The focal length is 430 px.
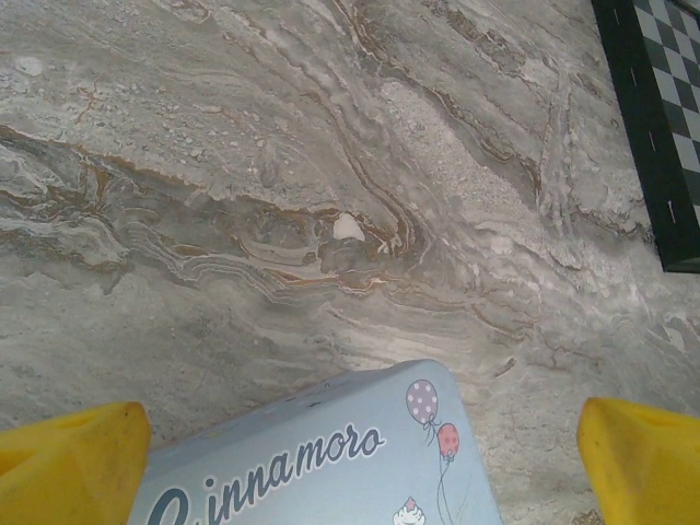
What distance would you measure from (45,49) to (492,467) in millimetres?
343

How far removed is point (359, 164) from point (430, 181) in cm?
5.9

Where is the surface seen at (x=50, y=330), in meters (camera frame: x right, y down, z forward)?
(-0.130, 0.029, 0.182)

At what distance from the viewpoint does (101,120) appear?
0.699ft

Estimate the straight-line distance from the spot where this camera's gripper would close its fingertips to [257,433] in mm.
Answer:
62

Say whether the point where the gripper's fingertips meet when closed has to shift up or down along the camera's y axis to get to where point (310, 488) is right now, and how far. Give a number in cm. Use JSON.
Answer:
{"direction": "down", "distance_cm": 4.0}

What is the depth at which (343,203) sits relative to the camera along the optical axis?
271 mm

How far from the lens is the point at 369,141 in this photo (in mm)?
293

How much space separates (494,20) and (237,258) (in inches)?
13.80

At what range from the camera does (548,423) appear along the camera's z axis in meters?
0.31

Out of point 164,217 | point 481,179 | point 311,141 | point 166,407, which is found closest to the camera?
point 166,407

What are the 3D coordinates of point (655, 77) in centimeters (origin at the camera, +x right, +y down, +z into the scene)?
(31.9, -19.8, 45.1)

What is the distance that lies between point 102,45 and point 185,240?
0.11 metres

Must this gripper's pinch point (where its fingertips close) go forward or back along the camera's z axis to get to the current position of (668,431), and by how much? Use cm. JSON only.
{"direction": "back", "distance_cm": 2.0}

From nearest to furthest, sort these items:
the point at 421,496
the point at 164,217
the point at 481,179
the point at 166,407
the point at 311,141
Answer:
the point at 421,496 < the point at 166,407 < the point at 164,217 < the point at 311,141 < the point at 481,179

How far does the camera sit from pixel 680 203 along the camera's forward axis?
42.4 centimetres

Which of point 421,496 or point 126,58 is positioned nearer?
point 421,496

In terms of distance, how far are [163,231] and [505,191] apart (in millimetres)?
260

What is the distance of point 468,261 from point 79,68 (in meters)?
0.26

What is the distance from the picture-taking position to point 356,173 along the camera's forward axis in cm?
28.1

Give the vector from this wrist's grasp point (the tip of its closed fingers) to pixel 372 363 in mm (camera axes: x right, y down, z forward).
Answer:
(9, 24, 158)

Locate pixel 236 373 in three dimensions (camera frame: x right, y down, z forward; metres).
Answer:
(-0.059, 0.055, 0.214)

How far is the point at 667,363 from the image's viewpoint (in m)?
0.40

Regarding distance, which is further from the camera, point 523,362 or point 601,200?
point 601,200

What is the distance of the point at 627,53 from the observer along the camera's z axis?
0.48 m

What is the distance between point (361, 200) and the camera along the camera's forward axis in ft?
0.91

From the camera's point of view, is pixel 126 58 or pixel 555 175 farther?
pixel 555 175
